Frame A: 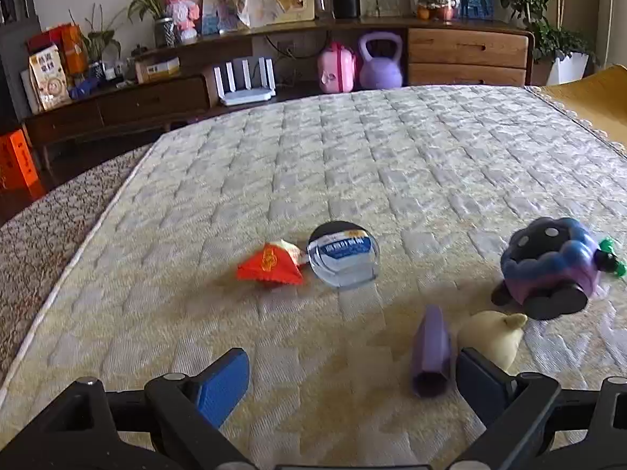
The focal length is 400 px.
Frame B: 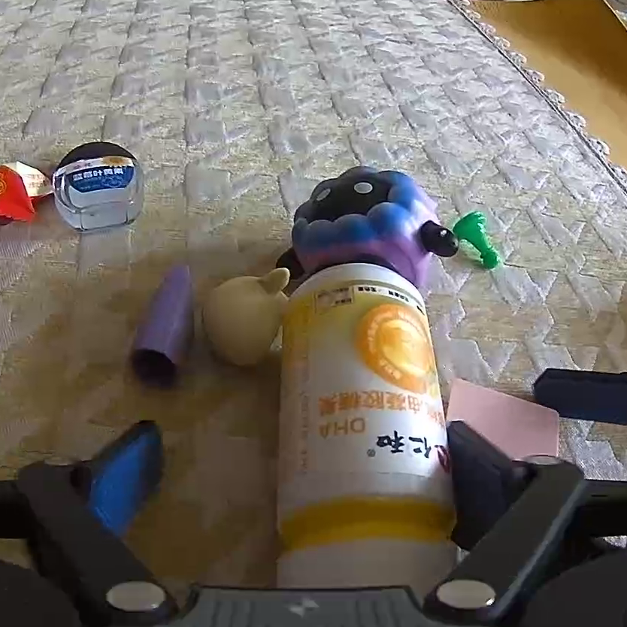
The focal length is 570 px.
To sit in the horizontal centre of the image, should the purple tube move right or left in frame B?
Right.
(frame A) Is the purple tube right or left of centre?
Right.
